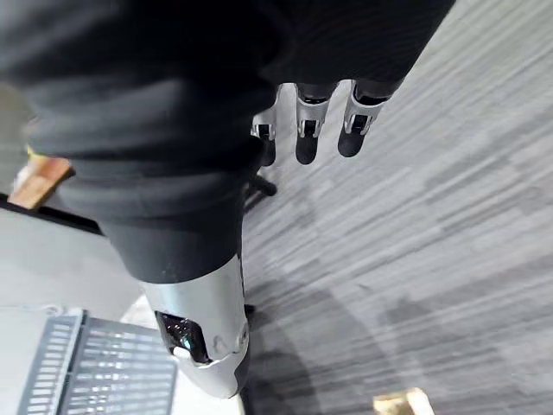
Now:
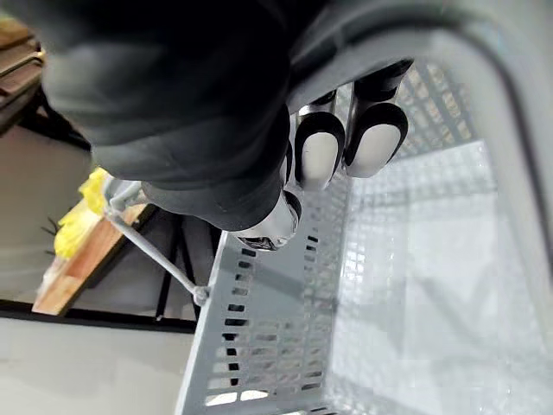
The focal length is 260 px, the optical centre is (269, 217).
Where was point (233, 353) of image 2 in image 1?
hidden
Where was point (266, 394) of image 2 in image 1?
hidden
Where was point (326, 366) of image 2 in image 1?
hidden
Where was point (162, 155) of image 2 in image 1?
on the gripper
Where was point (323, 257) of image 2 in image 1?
hidden
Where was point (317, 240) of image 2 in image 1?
hidden
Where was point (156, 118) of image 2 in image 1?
on the gripper
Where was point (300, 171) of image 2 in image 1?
on the gripper
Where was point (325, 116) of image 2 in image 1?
on the gripper
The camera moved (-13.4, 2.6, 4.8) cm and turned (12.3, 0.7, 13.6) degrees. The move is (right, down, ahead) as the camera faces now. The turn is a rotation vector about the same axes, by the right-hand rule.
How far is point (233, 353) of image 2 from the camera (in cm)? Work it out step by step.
Same point in image 1: hidden, so can't triangulate
Estimated depth ~ 26.5 cm
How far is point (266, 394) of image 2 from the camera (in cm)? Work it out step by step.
Same point in image 1: hidden, so can't triangulate
Estimated depth ~ 28.7 cm
